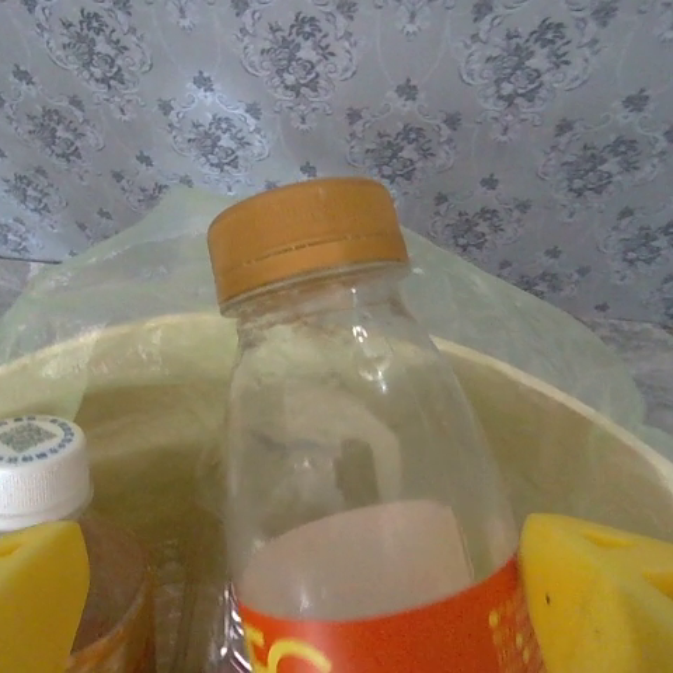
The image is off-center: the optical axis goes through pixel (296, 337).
(1) Roughly where is the gold-and-red-labelled bottle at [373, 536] relative to the camera, in cm? Use x right, y down, z forward for the axes and give x, y, z.
Solution: 1.2, 3.1, 8.4
